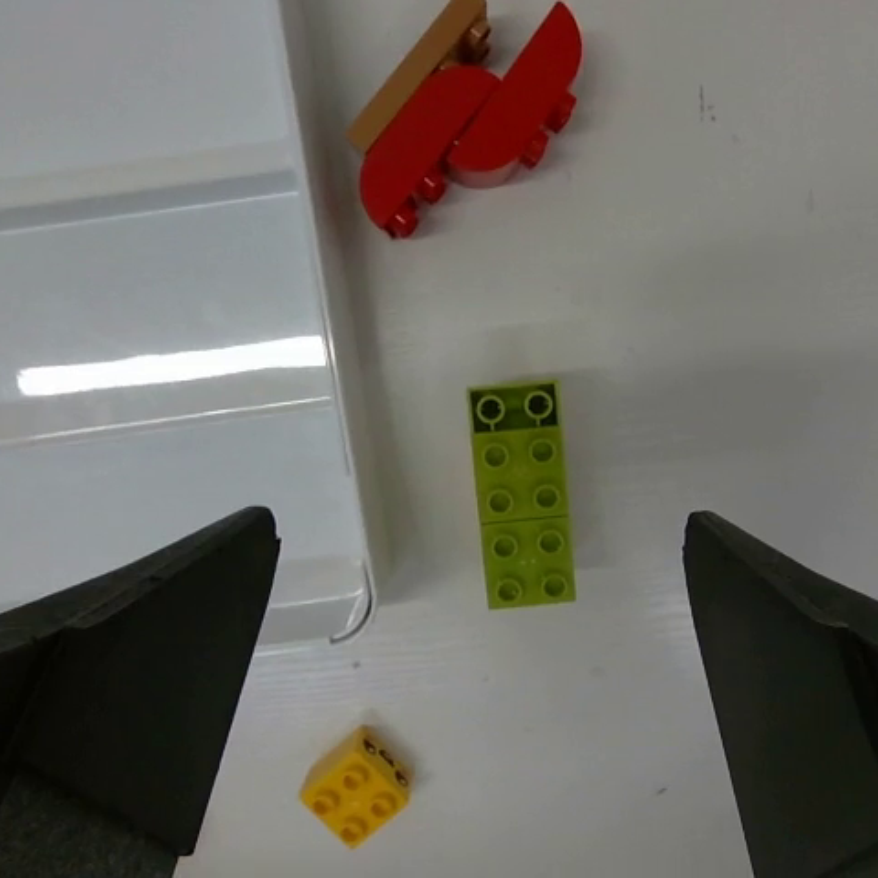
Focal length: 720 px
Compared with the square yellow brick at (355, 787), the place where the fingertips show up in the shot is higher.
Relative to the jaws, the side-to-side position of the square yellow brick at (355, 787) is 52 millimetres to the left.
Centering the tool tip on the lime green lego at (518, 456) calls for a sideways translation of 10 millimetres to the right.
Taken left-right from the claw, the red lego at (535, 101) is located 15 millimetres to the right.
